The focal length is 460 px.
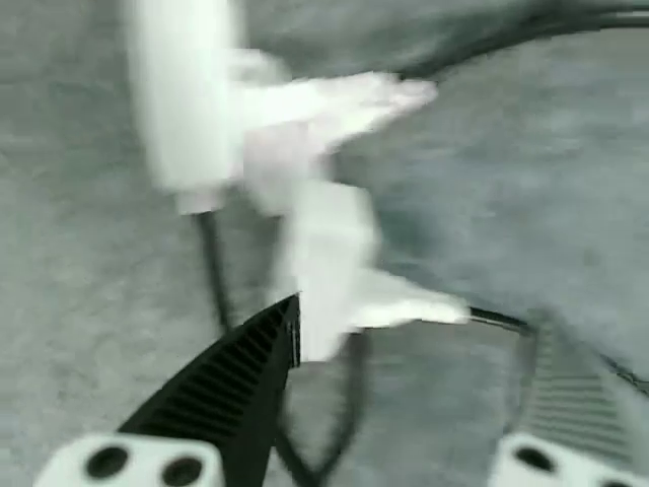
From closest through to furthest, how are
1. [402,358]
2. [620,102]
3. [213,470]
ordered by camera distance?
[213,470]
[620,102]
[402,358]

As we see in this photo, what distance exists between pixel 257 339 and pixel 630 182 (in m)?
0.113

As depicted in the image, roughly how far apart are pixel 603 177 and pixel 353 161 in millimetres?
74

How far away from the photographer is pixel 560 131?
133 millimetres

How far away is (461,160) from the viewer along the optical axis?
0.467 ft

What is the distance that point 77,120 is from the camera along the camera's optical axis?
0.185m

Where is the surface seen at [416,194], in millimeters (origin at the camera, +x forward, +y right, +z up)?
(148, 30, 17)

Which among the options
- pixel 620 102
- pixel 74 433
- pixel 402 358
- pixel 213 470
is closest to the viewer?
pixel 213 470

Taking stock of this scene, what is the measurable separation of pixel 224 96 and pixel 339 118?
0.033 metres

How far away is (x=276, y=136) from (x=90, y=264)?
0.380 feet

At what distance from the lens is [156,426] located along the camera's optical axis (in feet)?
0.266

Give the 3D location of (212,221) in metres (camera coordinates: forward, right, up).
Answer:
(0.175, -0.043, 0.009)

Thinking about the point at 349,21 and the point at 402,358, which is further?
the point at 402,358

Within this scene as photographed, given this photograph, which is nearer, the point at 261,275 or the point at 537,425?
the point at 537,425

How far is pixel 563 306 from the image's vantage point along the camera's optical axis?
144mm

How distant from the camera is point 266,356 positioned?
10.6cm

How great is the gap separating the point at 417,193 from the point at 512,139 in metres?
0.032

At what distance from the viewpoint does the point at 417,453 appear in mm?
171

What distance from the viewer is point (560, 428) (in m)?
0.079

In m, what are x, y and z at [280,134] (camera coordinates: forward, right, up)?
(0.132, -0.013, 0.032)

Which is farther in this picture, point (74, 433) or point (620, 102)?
point (74, 433)

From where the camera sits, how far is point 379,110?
0.442 feet
